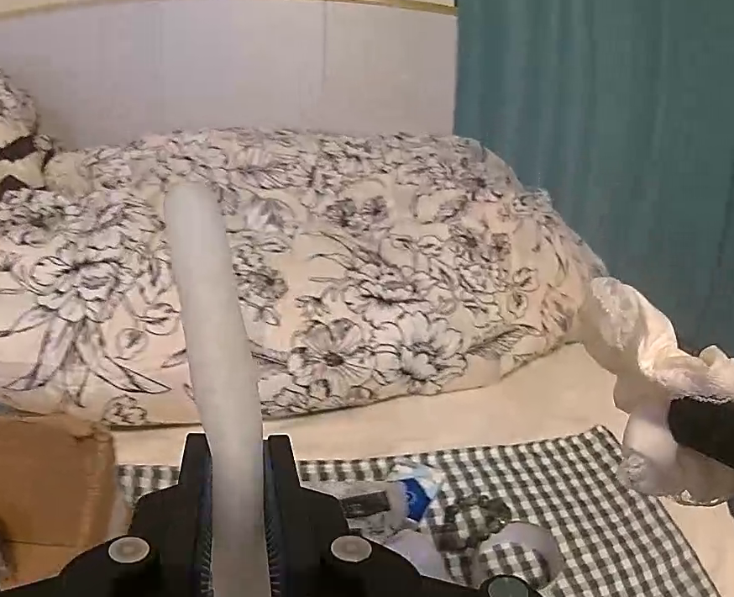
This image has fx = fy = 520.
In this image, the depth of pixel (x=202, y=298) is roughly 114 mm.
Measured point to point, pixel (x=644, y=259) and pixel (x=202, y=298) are 1847 mm apart.
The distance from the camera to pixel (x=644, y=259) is 1639 mm.
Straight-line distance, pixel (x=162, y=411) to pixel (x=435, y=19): 1104 mm.
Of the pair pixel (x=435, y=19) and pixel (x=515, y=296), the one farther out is pixel (x=435, y=19).
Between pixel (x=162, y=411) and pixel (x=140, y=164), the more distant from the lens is pixel (x=140, y=164).
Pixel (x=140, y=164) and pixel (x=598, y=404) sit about 731 mm from each other.
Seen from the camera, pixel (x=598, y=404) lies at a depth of 658 mm.
